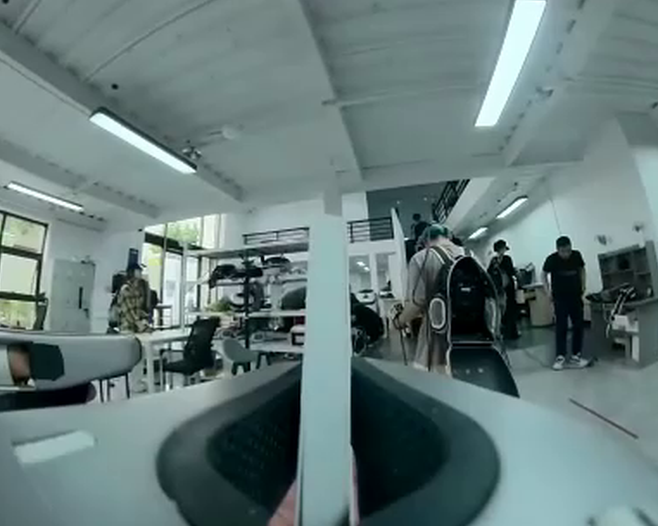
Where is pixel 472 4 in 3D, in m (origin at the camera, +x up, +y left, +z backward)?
(1.589, -0.891, -1.036)

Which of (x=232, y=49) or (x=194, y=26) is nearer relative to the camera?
(x=194, y=26)

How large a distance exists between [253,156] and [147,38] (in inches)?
65.25

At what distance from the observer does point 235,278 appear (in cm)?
308.9

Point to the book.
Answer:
(323, 371)

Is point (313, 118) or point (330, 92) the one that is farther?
point (313, 118)

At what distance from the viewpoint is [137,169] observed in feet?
9.176

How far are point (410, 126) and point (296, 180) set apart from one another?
5.542 feet

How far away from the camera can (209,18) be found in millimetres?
1140

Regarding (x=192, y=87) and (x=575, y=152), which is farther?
(x=575, y=152)

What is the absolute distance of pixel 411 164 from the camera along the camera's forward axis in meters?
3.094

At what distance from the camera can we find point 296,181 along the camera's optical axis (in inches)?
136.55

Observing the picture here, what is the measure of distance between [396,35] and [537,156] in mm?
2631

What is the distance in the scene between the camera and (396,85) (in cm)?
181.1

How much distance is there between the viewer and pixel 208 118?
209.1cm

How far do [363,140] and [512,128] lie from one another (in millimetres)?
1691

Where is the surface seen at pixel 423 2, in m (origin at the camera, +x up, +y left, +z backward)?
(1.563, -0.570, -1.078)

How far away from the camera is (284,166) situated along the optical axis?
3048 mm
